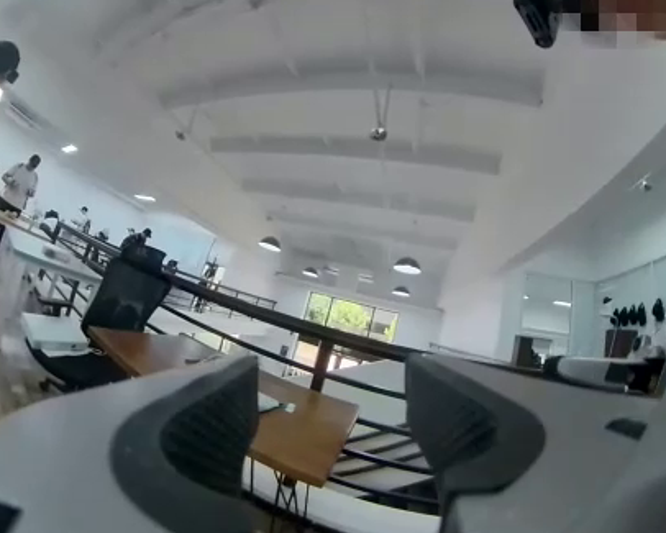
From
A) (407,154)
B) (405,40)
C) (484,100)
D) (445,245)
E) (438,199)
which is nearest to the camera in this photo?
(405,40)

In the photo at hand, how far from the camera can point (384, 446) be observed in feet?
7.378

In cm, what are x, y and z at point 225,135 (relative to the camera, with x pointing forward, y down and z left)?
(415.0, -252.9, 211.8)

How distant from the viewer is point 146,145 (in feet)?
11.412

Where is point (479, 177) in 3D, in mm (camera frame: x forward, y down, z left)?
(3447, -1383, -2380)

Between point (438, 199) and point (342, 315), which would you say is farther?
point (342, 315)

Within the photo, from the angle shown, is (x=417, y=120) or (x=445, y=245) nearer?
(x=417, y=120)

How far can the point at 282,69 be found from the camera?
7.943ft

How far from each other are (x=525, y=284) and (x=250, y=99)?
15.891 feet

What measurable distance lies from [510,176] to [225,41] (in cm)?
402.2

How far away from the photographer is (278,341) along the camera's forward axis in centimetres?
732.5

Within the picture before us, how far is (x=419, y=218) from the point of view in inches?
200.07

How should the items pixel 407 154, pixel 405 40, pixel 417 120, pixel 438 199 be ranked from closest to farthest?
pixel 405 40 < pixel 417 120 < pixel 407 154 < pixel 438 199

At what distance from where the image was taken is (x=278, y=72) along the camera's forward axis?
248.3cm

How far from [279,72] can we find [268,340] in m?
6.764

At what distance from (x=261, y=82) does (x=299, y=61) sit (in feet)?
2.172

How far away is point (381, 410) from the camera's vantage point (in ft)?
7.784

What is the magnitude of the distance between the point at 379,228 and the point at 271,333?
4.449 meters

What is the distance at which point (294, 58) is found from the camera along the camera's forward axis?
222.7cm

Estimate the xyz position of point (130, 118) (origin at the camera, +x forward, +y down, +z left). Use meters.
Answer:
(2.973, -2.390, 3.446)

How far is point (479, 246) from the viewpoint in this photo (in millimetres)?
3855

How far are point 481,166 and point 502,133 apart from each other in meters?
0.647

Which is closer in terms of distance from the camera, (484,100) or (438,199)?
(484,100)
